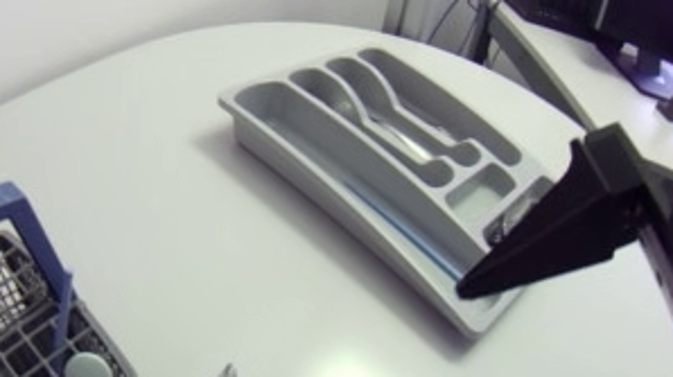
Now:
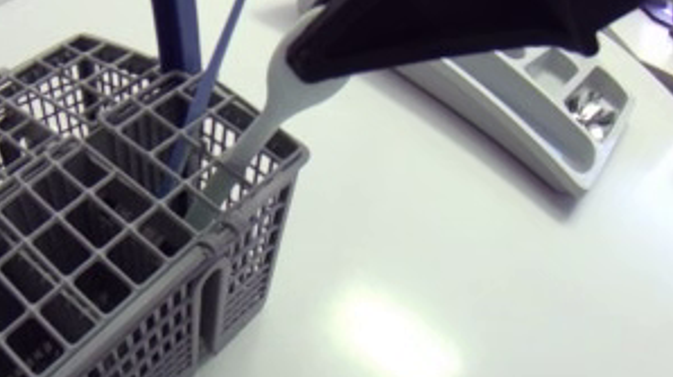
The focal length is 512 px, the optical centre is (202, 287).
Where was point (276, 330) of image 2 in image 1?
out of view
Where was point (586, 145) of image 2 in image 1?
hidden
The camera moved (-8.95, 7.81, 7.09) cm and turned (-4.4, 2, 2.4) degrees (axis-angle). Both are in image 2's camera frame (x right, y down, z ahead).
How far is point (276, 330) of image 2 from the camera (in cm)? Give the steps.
In image 1: out of view, so can't triangulate
Depth ~ 28.8 cm
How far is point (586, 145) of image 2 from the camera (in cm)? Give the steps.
In image 1: hidden, so can't triangulate
Depth ~ 36.0 cm
